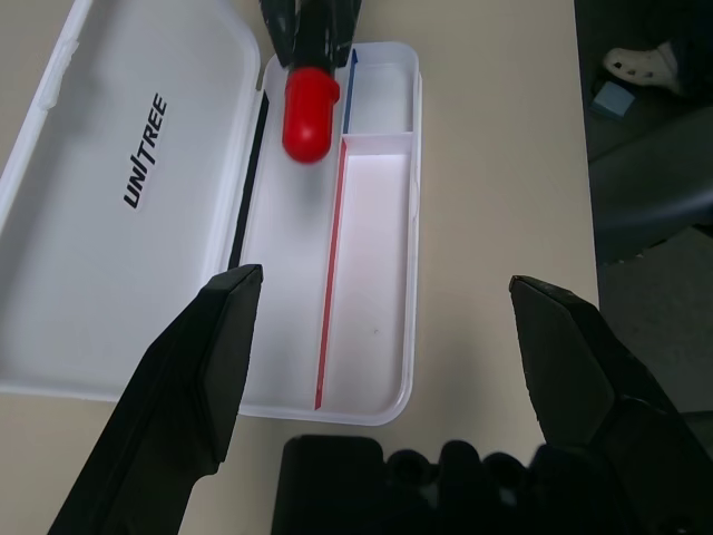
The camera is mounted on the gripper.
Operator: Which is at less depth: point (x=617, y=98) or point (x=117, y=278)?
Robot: point (x=117, y=278)
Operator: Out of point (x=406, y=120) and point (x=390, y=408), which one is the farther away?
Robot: point (x=406, y=120)
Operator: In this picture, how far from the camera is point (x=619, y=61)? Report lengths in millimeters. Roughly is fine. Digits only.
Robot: 1073
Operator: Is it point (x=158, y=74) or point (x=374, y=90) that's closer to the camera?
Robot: point (x=158, y=74)
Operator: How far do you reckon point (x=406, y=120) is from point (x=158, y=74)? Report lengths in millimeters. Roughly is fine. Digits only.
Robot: 121
